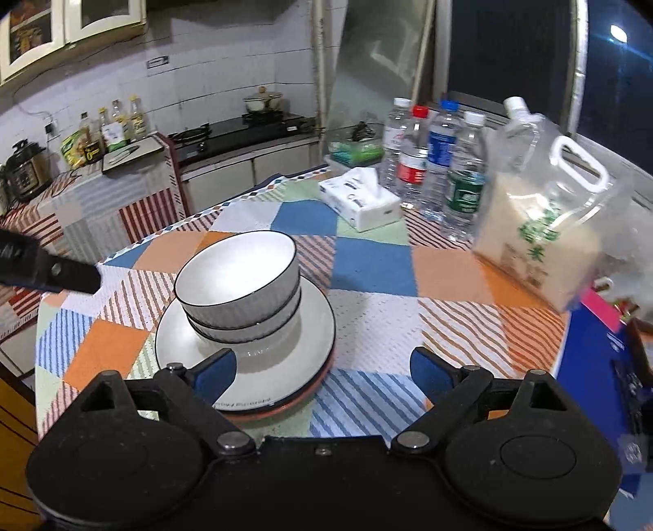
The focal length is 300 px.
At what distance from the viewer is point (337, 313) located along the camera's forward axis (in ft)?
1.288

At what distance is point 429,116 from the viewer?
0.474 metres

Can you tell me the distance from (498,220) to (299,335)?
0.328 metres

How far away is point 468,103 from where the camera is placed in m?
0.785

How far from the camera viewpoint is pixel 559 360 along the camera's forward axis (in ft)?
1.003

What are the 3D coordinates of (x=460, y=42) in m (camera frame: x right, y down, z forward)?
(0.442, -0.777, 0.674)

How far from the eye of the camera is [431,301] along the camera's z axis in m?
0.401

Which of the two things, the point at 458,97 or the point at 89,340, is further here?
the point at 458,97

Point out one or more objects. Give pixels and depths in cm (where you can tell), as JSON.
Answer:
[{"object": "bowls", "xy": [239, 282]}, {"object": "plates", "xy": [310, 327], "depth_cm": 32.7}]

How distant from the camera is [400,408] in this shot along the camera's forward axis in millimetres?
293

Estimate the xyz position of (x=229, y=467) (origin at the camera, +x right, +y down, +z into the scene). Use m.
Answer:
(-0.018, 0.035, 0.049)

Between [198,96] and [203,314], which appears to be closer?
[203,314]

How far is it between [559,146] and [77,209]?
1448 millimetres

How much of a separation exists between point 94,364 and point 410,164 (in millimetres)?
618

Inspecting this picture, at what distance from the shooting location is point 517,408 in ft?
0.204

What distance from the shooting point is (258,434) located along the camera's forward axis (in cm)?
27.5

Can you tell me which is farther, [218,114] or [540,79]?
[218,114]

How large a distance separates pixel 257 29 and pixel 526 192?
5.669 feet
